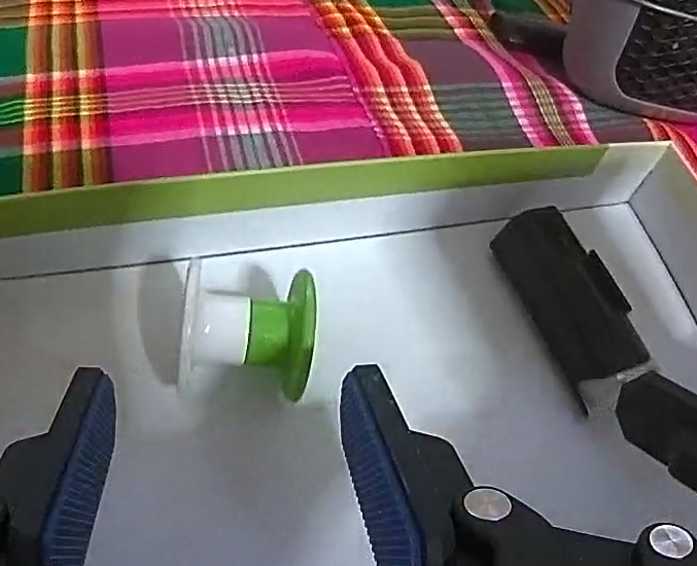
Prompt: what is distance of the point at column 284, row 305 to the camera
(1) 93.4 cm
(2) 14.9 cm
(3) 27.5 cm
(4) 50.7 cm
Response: (2) 14.9 cm

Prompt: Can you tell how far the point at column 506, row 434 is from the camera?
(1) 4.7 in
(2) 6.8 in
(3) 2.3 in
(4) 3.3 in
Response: (2) 6.8 in

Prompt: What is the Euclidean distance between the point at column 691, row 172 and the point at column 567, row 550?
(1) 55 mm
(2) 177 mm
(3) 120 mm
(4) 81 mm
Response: (2) 177 mm

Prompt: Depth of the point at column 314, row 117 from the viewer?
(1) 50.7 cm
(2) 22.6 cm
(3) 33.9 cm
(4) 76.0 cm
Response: (2) 22.6 cm

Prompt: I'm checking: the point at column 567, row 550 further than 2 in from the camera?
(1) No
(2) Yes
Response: (2) Yes

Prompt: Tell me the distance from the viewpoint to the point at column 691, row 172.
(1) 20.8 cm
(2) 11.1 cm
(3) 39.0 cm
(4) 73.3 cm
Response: (1) 20.8 cm

